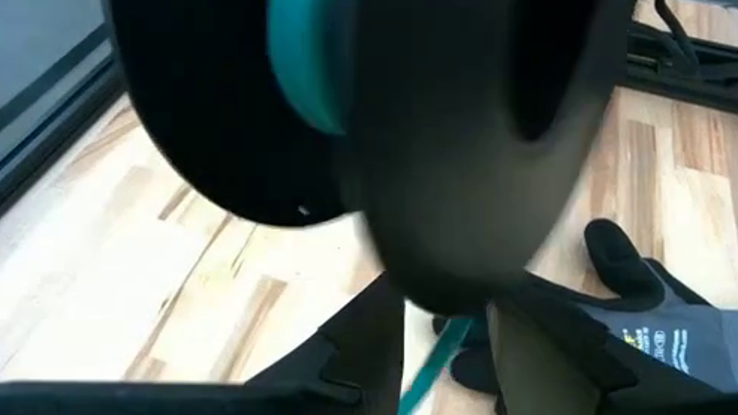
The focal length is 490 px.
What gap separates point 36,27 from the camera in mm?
1823

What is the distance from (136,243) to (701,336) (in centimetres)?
35.7

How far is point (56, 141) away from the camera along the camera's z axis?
1.213 ft

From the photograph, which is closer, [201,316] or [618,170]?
[201,316]

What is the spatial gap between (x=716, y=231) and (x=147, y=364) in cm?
38.7

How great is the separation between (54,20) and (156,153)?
191.2 cm

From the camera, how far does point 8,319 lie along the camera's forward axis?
0.293 meters

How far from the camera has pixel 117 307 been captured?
299 mm

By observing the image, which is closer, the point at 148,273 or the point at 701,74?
the point at 148,273

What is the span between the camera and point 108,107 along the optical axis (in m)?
0.402

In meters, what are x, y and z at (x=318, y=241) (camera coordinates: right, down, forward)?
(-0.034, 0.023, 0.328)

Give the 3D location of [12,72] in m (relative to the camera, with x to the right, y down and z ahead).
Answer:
(-1.190, -0.451, 1.669)

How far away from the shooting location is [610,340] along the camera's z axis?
2.67 inches

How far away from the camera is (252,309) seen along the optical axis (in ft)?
0.982

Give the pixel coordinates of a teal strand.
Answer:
[424, 370]

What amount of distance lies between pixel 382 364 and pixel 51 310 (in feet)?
0.983

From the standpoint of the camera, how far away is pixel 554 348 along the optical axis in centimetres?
6.7

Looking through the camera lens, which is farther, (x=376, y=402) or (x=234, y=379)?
(x=234, y=379)
